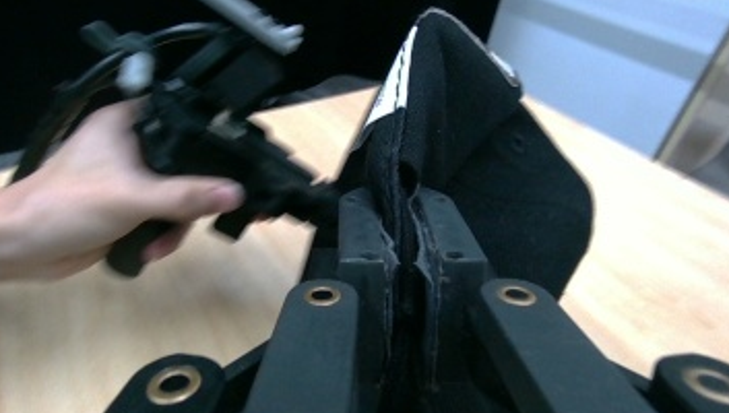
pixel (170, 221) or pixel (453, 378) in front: pixel (453, 378)
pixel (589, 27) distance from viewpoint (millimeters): 1409
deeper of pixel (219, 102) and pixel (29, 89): pixel (29, 89)
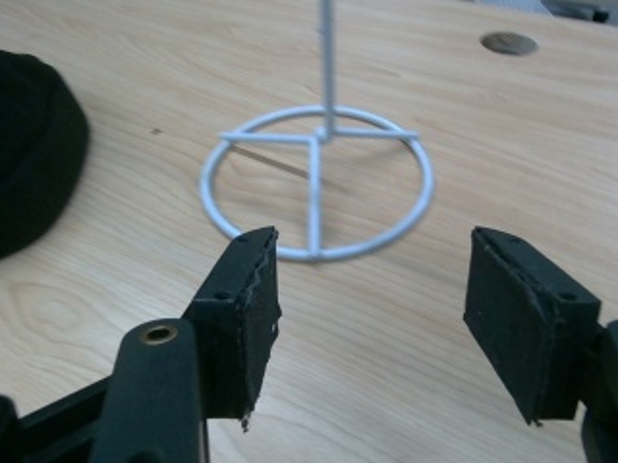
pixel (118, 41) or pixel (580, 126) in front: pixel (580, 126)
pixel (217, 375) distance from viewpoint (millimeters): 75
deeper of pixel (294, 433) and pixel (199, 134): pixel (199, 134)
